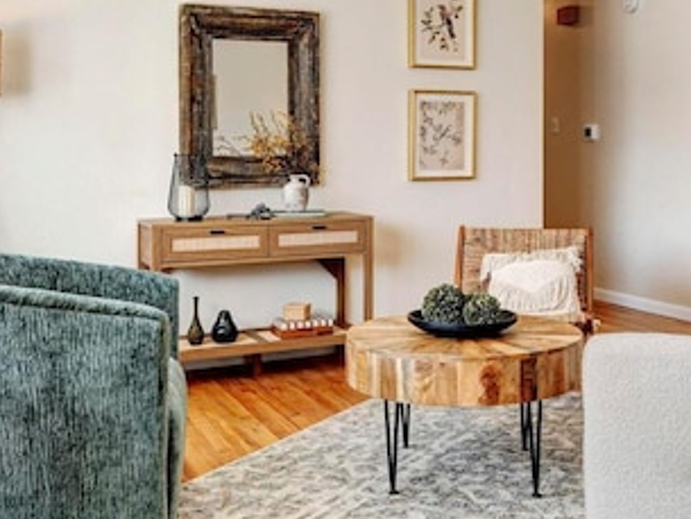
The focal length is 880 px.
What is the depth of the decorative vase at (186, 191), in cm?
429.3
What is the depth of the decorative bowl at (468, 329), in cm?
273.2
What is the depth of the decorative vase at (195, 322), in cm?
420.3
